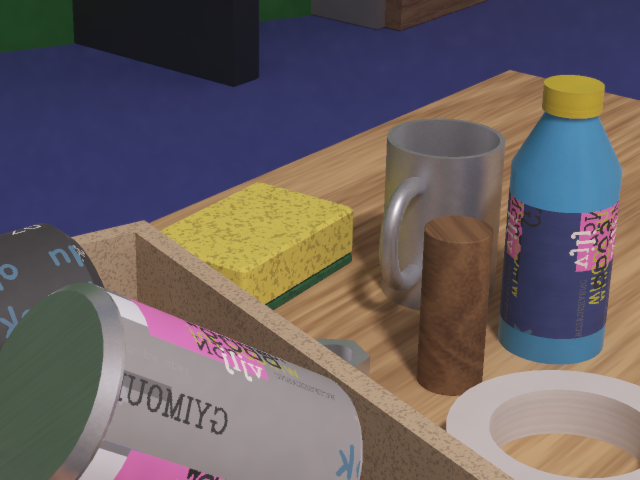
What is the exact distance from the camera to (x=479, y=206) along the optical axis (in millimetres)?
806

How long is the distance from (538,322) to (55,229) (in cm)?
27.7

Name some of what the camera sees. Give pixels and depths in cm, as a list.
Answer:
- cylinder [454,304]: 72.1 cm
- sponge [269,240]: 82.5 cm

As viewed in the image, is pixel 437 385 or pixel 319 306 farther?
pixel 319 306

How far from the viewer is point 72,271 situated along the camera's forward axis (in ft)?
1.930

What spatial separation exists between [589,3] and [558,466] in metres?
3.293

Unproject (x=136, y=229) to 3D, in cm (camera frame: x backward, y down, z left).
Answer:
(-73.6, -0.5, 9.1)

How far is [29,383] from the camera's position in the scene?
1.530 ft

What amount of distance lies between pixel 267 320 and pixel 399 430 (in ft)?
0.328

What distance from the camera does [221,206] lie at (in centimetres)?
86.8

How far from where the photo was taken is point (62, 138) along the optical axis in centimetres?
284.0

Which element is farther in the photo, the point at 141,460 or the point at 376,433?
the point at 376,433

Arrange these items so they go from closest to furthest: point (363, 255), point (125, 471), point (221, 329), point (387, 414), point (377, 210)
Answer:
point (125, 471)
point (387, 414)
point (221, 329)
point (363, 255)
point (377, 210)

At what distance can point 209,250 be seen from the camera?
2.661 feet

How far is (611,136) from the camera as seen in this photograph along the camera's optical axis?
109.9 cm

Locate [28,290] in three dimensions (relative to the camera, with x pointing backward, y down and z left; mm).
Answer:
(-578, 20, 113)

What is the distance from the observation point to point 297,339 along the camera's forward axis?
633mm

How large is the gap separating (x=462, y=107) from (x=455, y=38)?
2.408 m
